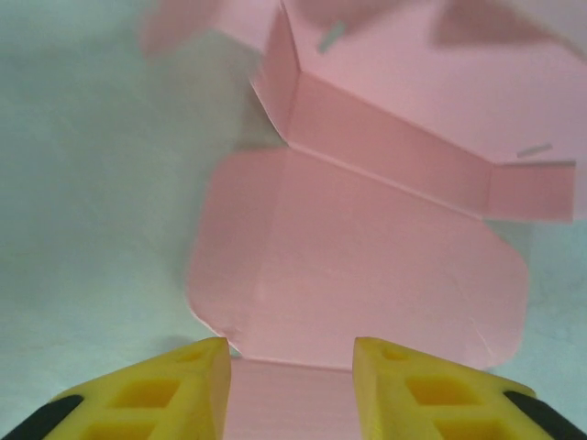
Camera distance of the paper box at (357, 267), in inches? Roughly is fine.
7 inches

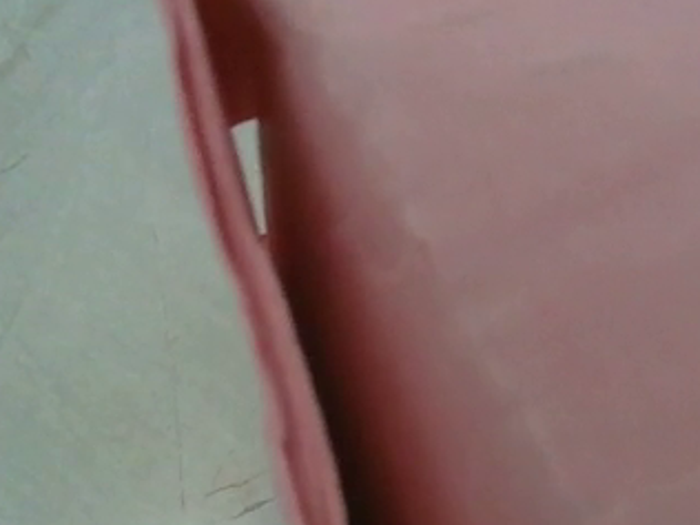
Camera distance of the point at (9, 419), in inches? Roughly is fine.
5 inches

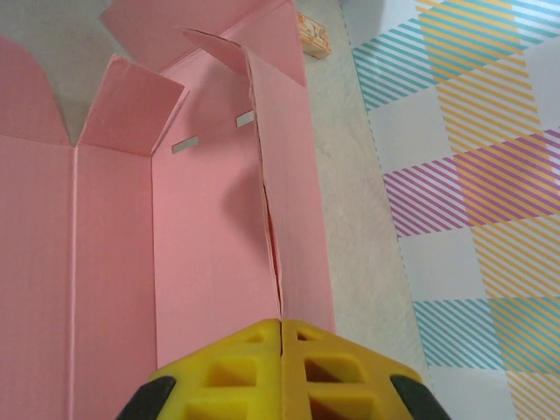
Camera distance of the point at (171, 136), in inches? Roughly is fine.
7 inches

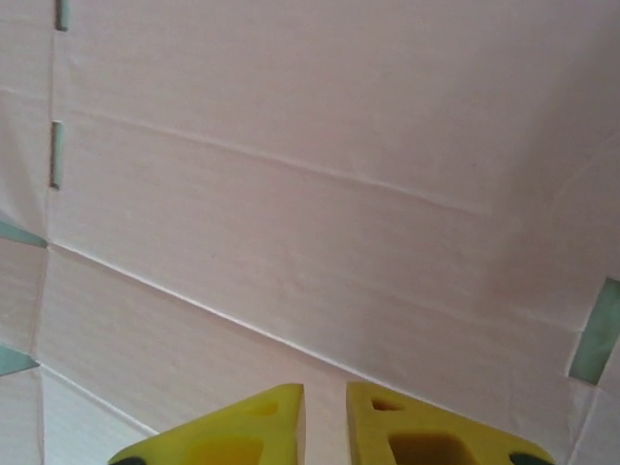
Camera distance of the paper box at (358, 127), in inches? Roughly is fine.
4 inches

